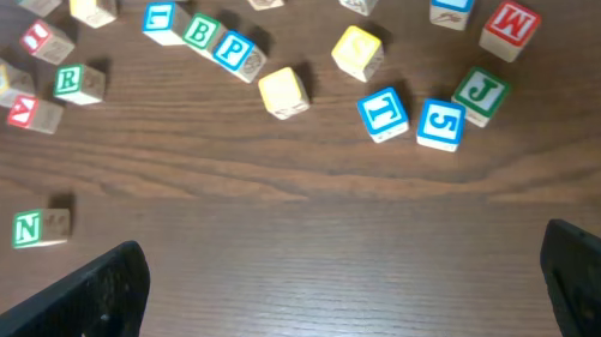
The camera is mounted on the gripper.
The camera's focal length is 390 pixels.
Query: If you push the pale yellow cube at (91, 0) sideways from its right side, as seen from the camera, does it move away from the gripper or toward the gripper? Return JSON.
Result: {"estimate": "away from the gripper"}
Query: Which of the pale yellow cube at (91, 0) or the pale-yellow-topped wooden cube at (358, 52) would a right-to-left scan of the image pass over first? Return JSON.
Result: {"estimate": "the pale-yellow-topped wooden cube"}
